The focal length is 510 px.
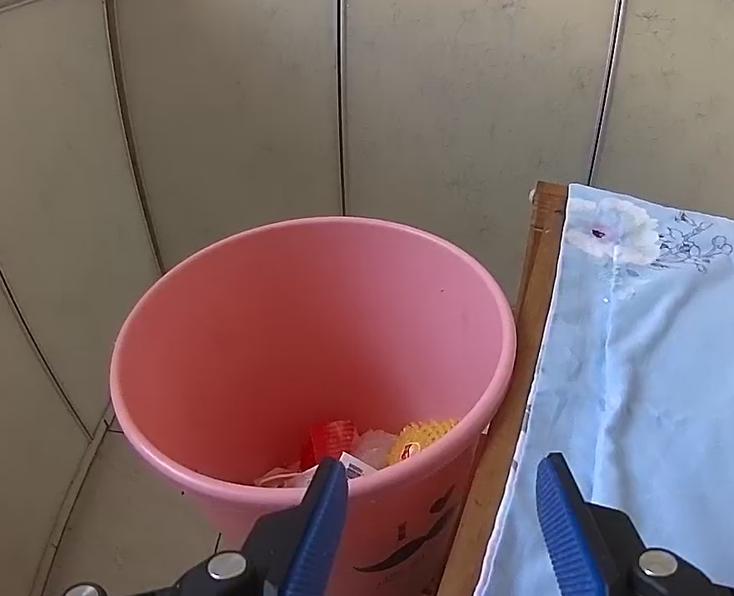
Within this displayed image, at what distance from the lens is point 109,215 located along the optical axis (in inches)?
30.63

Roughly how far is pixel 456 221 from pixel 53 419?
2.329 feet

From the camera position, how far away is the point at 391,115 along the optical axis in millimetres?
744

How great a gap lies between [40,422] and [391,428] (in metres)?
0.525

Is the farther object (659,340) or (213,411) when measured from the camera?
(213,411)

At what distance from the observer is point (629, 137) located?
700 millimetres

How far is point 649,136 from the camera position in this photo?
691 millimetres

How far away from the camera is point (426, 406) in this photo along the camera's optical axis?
1.318 feet

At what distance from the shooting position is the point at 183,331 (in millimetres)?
324

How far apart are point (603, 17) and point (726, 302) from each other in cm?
51.4

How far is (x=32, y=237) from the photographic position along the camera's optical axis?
1.941 ft

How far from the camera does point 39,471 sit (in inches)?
23.54

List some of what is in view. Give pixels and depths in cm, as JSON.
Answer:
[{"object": "pink bucket", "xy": [316, 391], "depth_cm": 41.8}, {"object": "trash", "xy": [366, 445], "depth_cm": 40.3}]

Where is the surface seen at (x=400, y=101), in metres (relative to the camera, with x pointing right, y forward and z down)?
(0.042, 0.728, -0.295)

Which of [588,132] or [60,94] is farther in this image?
[588,132]

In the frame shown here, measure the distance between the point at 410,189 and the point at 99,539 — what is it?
737mm

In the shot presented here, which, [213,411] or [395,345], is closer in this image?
[213,411]

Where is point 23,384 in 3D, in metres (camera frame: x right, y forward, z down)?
(-0.471, 0.576, 0.102)
